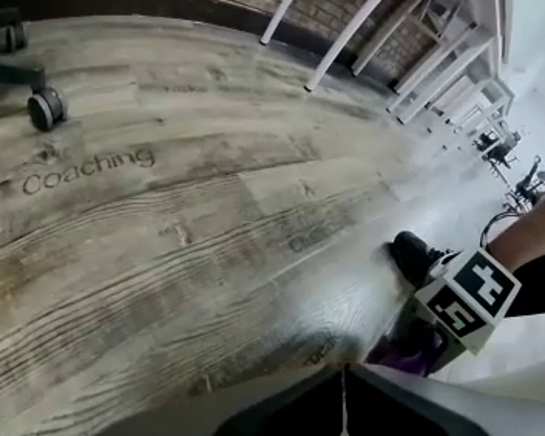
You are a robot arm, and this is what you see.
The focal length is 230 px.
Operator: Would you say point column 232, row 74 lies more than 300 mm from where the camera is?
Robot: Yep
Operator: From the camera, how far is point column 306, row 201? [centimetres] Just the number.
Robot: 47.0
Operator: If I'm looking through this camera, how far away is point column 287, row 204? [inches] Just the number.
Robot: 17.4
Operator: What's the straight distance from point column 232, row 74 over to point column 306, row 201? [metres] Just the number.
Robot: 0.454
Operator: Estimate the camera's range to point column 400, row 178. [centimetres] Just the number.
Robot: 76.2
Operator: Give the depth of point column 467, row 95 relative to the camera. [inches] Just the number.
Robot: 82.5
